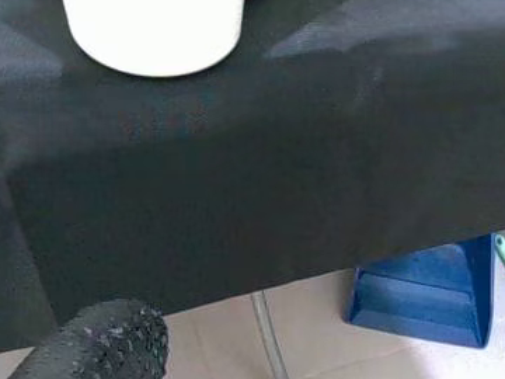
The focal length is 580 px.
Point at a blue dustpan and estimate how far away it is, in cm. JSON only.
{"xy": [424, 296], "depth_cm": 91.0}
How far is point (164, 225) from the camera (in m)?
0.242
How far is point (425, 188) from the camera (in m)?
0.289
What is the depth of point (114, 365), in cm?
7.7
